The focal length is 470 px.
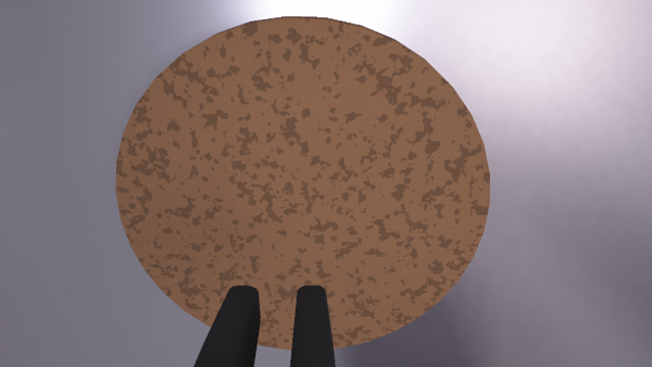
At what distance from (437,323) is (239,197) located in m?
0.075

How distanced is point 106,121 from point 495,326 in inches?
5.13

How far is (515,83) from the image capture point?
0.383 feet

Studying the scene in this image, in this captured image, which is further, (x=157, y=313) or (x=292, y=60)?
(x=157, y=313)

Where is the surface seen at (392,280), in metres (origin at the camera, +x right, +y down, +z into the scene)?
(0.020, 0.029, 0.138)

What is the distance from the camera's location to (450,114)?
0.116m

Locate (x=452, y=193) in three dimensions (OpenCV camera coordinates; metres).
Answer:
(0.034, 0.003, 0.126)

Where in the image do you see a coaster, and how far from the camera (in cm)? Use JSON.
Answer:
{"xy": [304, 177], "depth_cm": 12.4}

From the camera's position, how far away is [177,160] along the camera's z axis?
0.400ft

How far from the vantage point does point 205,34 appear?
0.368ft

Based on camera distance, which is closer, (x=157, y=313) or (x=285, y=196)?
(x=285, y=196)

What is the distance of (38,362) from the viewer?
15.8 cm

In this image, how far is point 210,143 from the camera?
0.393ft

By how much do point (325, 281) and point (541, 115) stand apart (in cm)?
7.4

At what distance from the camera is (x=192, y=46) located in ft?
0.372

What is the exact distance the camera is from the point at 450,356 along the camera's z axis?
0.512ft

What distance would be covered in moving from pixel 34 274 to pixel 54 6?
8.0cm

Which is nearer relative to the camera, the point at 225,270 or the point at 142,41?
the point at 142,41
